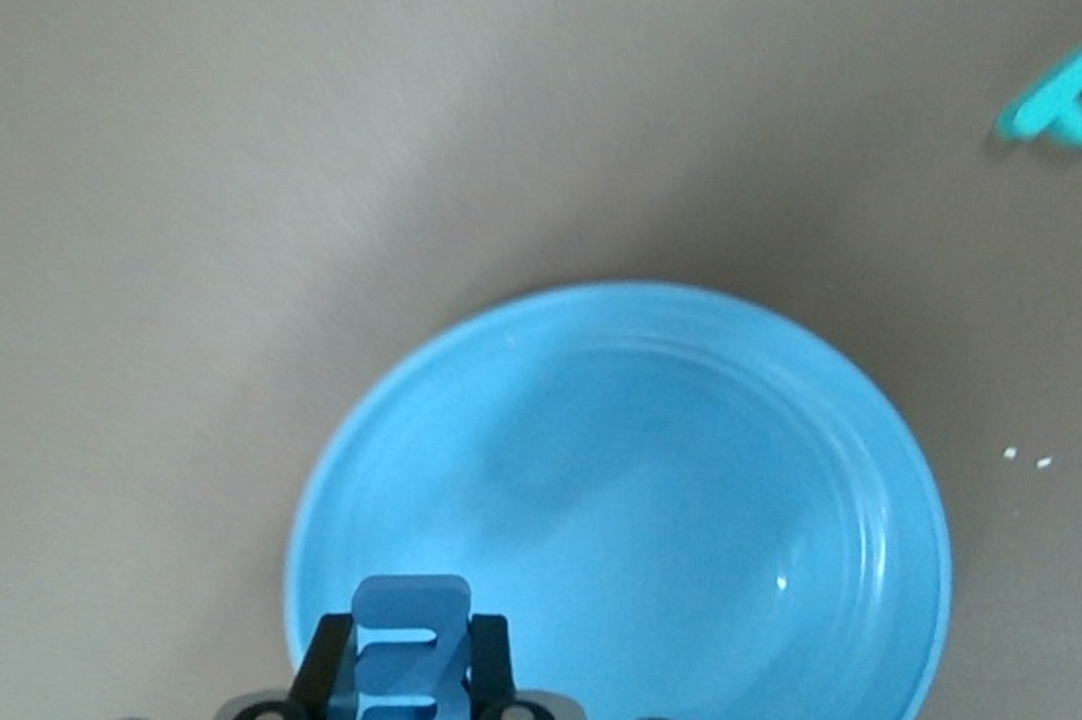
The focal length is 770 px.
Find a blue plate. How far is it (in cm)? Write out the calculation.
Position in the image: (656, 475)
Opposite edges: (342, 427), (947, 607)
Size in the image = sqrt((947 - 342)^2 + (607 - 427)^2) = 631 px
Actual size ≈ 18.6 cm
Distance = focal length * actual size / size in the image = 770 * 18.6 / 631 = 22.7 cm
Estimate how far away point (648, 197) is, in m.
0.23
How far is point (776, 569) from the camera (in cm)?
23.8
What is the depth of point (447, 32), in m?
0.22
